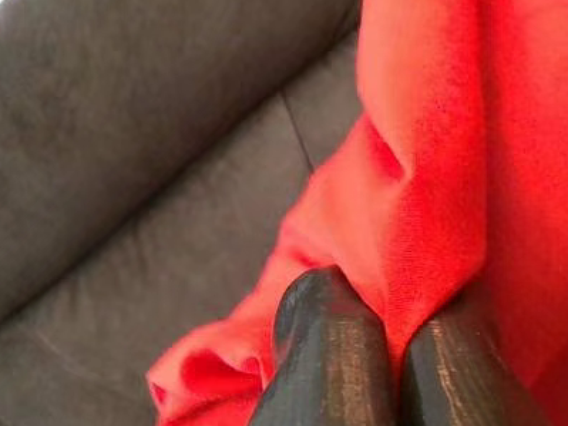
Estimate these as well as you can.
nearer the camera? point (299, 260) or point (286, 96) point (299, 260)
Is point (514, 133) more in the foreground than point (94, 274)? yes
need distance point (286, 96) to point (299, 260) 44.7 centimetres
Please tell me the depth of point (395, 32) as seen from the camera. 8.4 centimetres
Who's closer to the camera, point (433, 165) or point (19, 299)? point (433, 165)
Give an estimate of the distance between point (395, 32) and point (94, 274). 50.6 centimetres
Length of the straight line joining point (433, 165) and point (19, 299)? 55.0 centimetres
